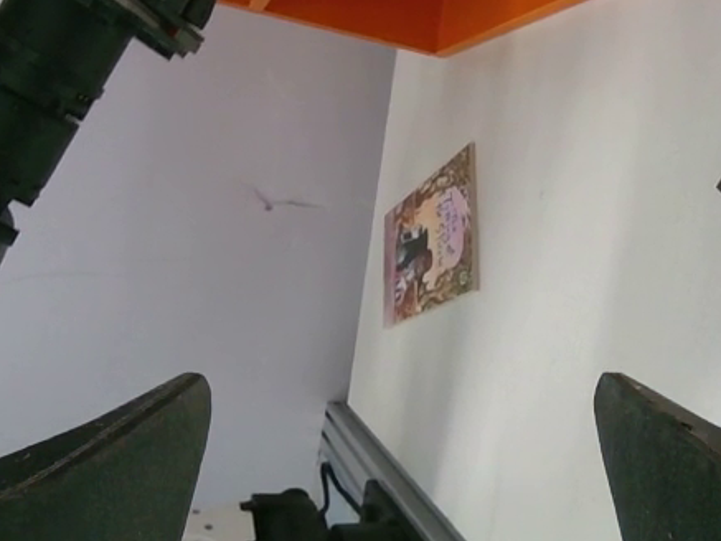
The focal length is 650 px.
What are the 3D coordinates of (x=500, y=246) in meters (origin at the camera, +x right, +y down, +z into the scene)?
(0.109, -0.018, 0.494)

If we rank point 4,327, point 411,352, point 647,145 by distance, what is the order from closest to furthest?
point 647,145
point 411,352
point 4,327

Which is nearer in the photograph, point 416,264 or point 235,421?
point 416,264

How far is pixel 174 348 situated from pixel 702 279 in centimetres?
66.1

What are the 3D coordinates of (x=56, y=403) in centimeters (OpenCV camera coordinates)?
(-36.0, 15.9, 79.4)

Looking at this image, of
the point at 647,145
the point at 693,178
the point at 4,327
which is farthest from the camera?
the point at 4,327

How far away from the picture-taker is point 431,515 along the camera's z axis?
1.827 ft

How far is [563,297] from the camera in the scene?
0.41m

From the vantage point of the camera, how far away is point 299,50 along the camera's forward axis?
0.81 metres

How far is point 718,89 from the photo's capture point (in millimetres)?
307

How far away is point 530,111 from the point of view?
0.47 metres

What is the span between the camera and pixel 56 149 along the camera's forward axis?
1.184 ft

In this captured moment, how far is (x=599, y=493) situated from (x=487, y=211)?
0.24m

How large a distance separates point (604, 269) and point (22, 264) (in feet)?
2.14

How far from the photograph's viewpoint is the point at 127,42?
0.36 meters

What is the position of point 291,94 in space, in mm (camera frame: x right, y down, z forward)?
(-83, -215, 814)

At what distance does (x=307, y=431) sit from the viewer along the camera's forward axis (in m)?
0.89

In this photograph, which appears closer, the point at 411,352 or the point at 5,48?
the point at 5,48

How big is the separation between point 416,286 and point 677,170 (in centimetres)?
33.3

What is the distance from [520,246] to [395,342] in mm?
244

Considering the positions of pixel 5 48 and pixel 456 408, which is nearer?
pixel 5 48

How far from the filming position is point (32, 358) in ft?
2.55

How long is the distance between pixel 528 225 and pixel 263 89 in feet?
1.50
